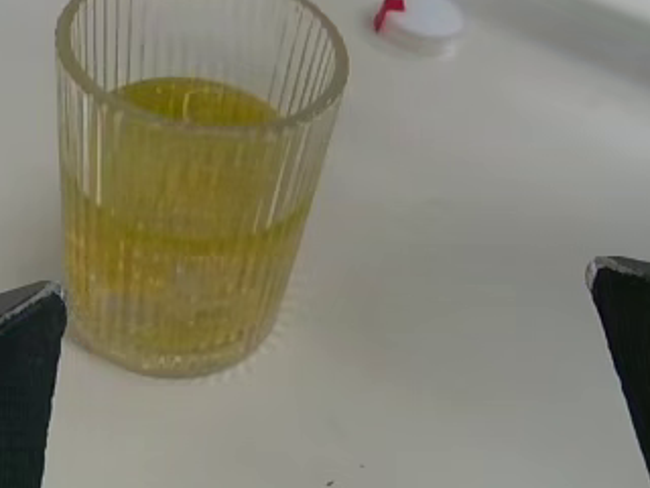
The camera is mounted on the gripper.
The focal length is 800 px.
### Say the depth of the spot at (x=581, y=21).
413 mm

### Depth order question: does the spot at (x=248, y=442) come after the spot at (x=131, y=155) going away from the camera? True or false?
true

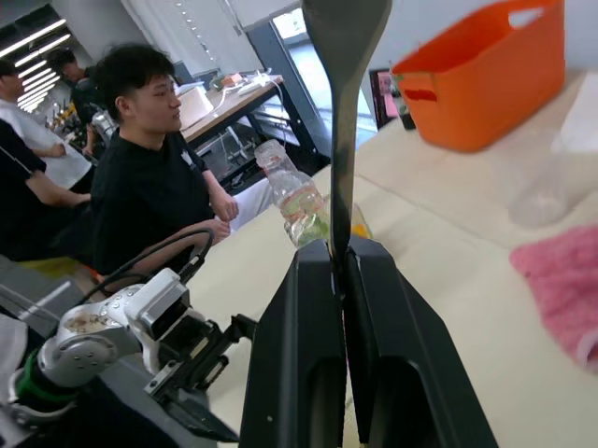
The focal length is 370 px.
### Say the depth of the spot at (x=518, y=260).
378 mm

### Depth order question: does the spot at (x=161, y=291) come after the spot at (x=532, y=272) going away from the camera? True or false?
false

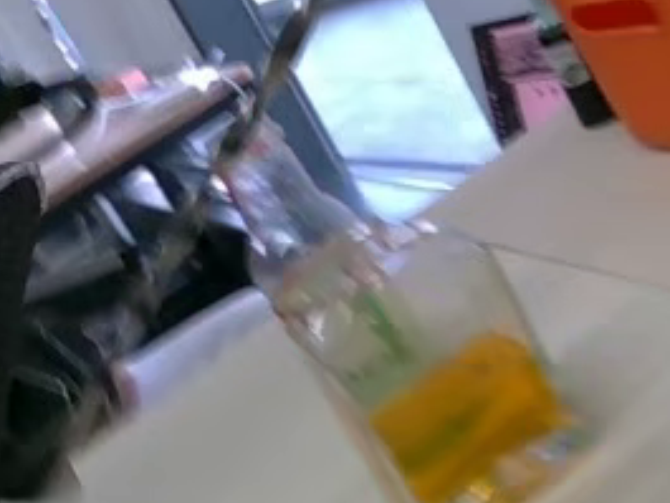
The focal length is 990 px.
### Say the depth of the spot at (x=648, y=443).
454 mm

